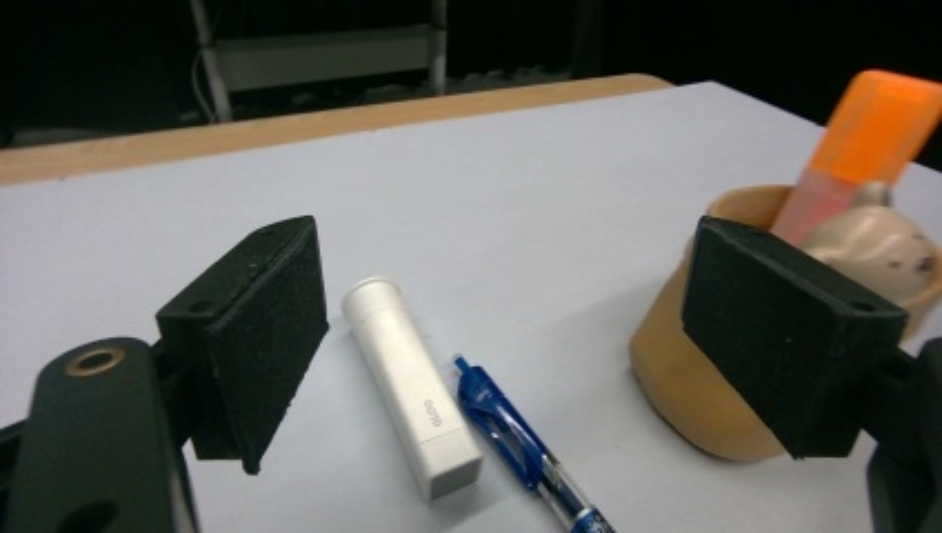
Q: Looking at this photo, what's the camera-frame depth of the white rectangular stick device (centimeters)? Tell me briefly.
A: 15.3 cm, roughly.
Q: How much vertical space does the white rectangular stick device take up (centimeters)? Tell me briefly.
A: I'd say 2.3 cm.
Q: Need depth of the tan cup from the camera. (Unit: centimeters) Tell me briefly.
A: Looks like 17.5 cm.
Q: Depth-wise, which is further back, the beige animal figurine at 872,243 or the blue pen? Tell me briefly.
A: My answer is the blue pen.
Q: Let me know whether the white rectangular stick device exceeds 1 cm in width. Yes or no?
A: yes
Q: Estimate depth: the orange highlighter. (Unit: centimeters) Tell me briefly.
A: It's 15.6 cm away.
